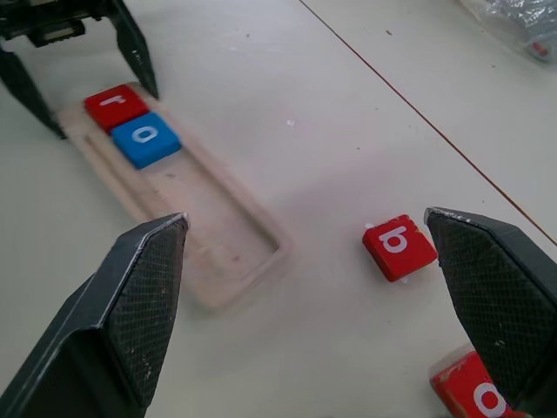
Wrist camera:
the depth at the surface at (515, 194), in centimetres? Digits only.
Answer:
22.9
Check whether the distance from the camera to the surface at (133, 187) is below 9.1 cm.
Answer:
No.
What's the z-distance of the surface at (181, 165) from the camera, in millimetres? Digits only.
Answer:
214
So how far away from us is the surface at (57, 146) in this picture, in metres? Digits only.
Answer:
0.212
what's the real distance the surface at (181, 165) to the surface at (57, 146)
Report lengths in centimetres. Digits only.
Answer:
7.9
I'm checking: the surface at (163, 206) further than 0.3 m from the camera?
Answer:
No.
